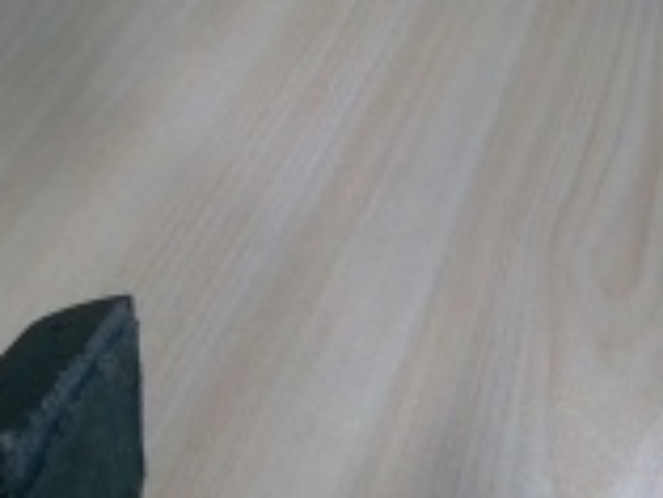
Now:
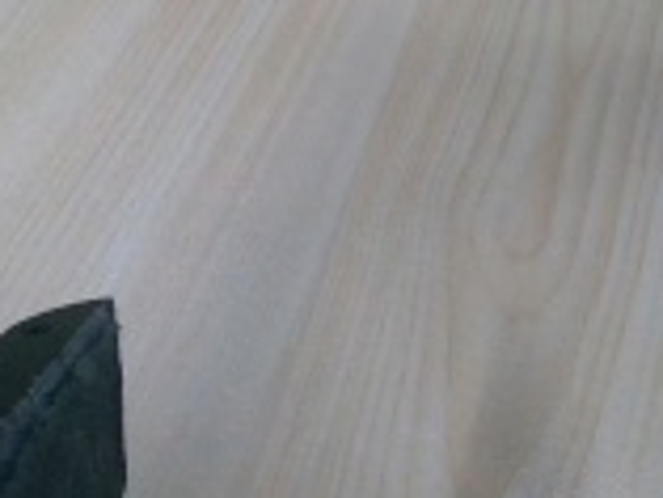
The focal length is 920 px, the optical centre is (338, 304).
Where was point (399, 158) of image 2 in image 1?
[503, 193]
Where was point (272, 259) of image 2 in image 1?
[389, 278]
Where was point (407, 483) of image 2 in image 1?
[513, 489]
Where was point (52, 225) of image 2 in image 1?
[189, 233]
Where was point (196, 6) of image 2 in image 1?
[315, 40]
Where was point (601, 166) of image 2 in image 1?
out of view
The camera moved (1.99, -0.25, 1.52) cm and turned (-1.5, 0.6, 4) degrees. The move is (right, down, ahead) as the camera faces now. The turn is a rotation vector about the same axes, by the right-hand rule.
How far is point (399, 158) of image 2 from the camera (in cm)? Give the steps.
Same point in image 1: (503, 193)
Lens distortion: small
Corrected for the turn = (503, 193) rotated by (1.5, -0.6, -4) degrees = (485, 158)
Shift in x = 485 - 399 = 86 px
Pixels from centre = 485 - 338 = 147 px
Depth = (focal length * move right - pixels from centre * move ahead) / shift = (920 * 1.99 - 147 * 1.52) / 86 = (1830.8 - 223.44) / 86 = 1607.36 / 86 = 18.7 cm
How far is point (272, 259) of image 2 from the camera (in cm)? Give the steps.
Same point in image 1: (389, 278)
Lens distortion: small
Corrected for the turn = (389, 278) rotated by (1.5, -0.6, -4) degrees = (377, 251)
Shift in x = 377 - 272 = 105 px
Pixels from centre = 377 - 338 = 39 px
Depth = (focal length * move right - pixels from centre * move ahead) / shift = (920 * 1.99 - 39 * 1.52) / 105 = (1830.8 - 59.28) / 105 = 1771.52 / 105 = 16.9 cm
